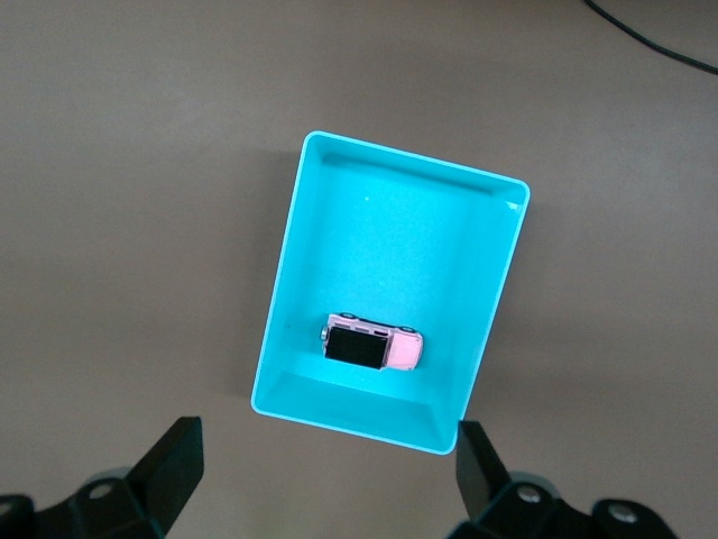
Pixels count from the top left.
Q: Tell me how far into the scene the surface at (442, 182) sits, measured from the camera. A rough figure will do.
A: 54 cm
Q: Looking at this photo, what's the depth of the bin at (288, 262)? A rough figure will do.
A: 50 cm
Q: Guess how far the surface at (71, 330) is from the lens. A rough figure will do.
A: 59 cm
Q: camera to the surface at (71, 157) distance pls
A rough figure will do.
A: 55 cm
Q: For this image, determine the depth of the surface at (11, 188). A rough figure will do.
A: 56 cm
